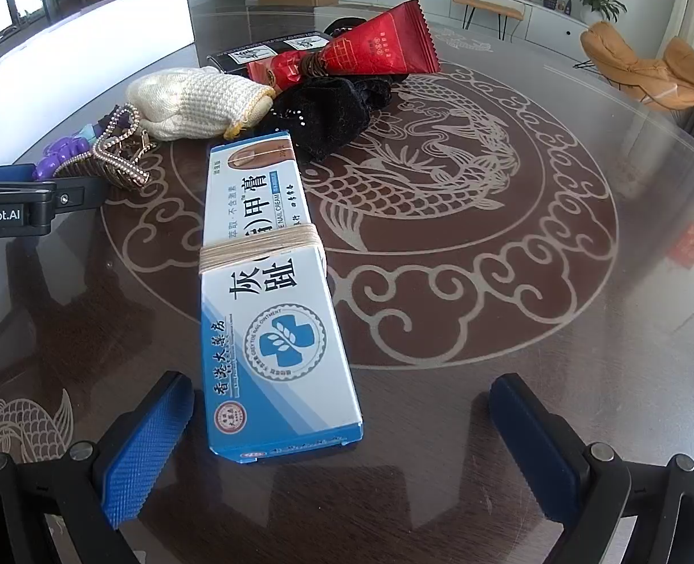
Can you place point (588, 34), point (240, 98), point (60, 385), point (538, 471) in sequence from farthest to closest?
1. point (588, 34)
2. point (240, 98)
3. point (60, 385)
4. point (538, 471)

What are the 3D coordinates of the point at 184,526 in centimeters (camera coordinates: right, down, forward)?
(-5.3, 8.1, 8.6)

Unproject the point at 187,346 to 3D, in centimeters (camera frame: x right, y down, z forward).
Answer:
(-6.1, 2.5, 12.4)

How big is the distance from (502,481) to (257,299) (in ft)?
0.335

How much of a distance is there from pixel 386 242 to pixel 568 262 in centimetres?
9.4

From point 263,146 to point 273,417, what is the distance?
4.88 inches

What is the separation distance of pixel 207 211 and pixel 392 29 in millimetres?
137

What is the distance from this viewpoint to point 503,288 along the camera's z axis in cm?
14.2

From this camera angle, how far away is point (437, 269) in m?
0.147

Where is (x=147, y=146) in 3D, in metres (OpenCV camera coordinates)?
(-0.133, -0.090, 0.195)

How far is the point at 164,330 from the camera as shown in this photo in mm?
127

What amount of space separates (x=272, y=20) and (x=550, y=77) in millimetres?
392

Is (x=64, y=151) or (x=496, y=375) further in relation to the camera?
(x=64, y=151)

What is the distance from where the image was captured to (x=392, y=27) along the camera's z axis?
5.98 inches

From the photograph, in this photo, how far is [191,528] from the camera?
0.086 m

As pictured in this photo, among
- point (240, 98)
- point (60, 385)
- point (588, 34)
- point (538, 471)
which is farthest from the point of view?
point (588, 34)

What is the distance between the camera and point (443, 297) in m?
0.139

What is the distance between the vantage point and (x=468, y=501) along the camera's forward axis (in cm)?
9.4

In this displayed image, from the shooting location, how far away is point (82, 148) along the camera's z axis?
0.187m

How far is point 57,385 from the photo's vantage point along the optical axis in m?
0.108

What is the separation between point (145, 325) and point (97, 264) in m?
0.053

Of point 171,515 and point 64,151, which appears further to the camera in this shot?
point 64,151

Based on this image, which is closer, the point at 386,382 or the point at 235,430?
the point at 235,430
